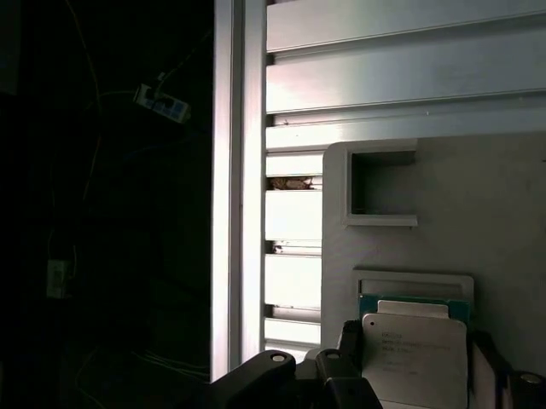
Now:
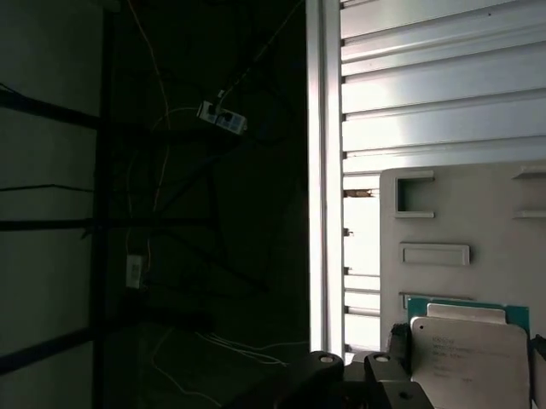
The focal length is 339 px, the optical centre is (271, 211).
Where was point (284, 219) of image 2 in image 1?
hidden
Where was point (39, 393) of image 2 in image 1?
out of view
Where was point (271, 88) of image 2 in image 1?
hidden
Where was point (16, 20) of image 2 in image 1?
out of view
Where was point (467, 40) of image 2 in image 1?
out of view
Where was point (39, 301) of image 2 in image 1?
out of view
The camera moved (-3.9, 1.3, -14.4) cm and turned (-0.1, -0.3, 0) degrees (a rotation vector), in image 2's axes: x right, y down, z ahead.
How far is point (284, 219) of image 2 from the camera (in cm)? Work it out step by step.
Match in image 1: hidden, so can't triangulate
Estimated depth ≈ 119.1 cm
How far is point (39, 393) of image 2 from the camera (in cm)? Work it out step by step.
Match in image 1: out of view, so can't triangulate
Estimated depth ≈ 132.2 cm
